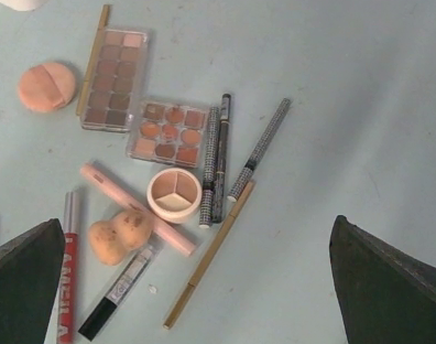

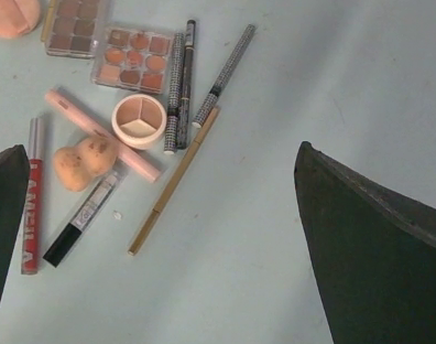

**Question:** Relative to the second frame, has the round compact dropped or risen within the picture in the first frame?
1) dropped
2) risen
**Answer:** 1)

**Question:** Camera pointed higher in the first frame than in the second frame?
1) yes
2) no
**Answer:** 1)

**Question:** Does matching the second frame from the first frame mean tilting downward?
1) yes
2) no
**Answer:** 1)

